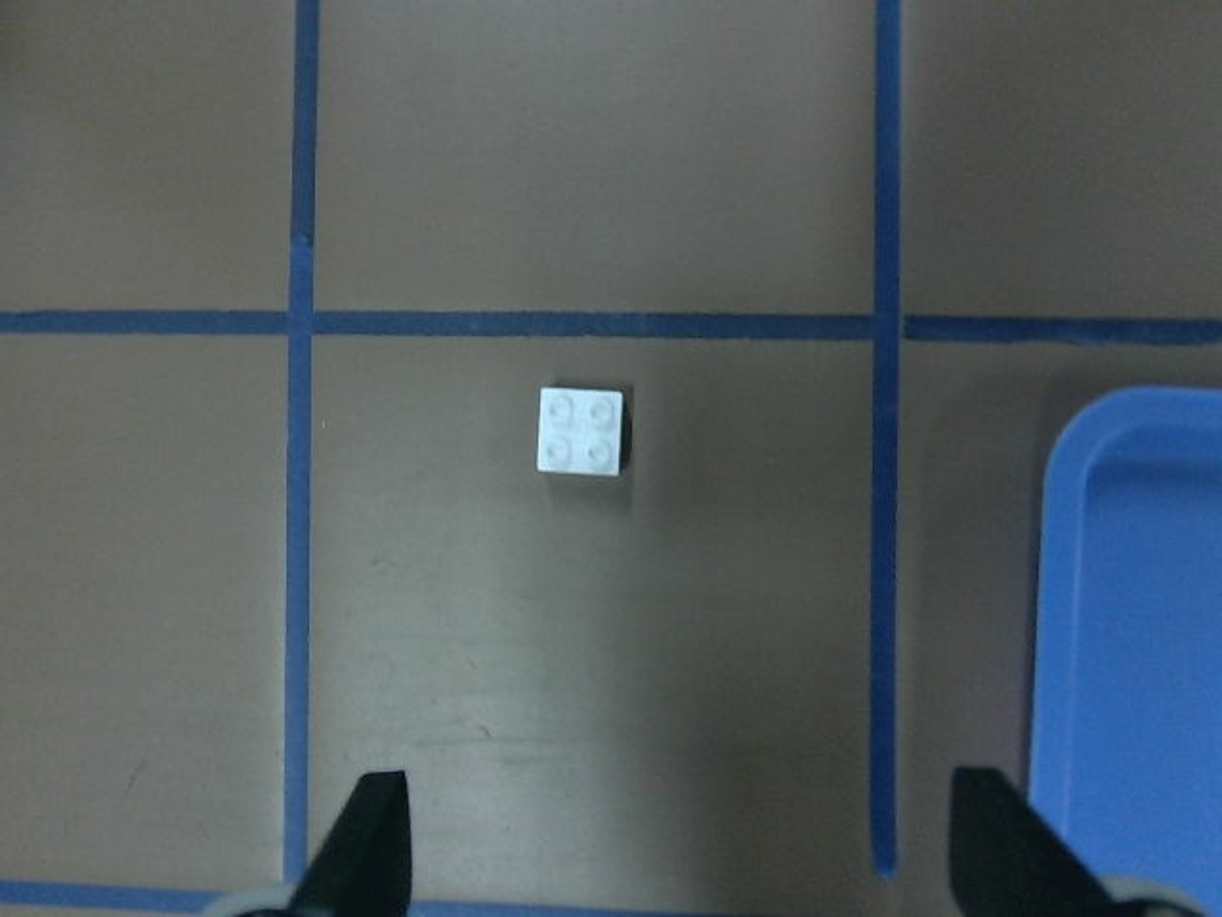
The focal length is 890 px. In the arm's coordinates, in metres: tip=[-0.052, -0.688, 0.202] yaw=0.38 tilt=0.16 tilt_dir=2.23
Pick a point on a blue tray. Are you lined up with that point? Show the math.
Blue tray: pixel (1127, 721)
Going straight down, the gripper lands at: (673, 624)
Gap right in the picture ≈ 0.179 m
Gap up in the picture ≈ -0.039 m
Picture right, in the arm's axes = (cos(yaw), sin(yaw)) = (cos(0.38), sin(0.38)) = (0.929, 0.371)
Picture up, in the arm's axes = (-sin(yaw), cos(yaw)) = (-0.371, 0.929)
Move = gap right × picture right + gap up × picture up = 0.179 × (0.929, 0.371) + (-0.039) × (-0.371, 0.929) = (0.181, 0.030) m
Goal = tip + move = (-0.052, -0.688) + (0.181, 0.030) = (0.129, -0.658) m
Distance to move = √(0.181² + 0.030²) = 0.183 m
Lined up (within 0.02 m)? 0.183 ≥ 0.02, so no
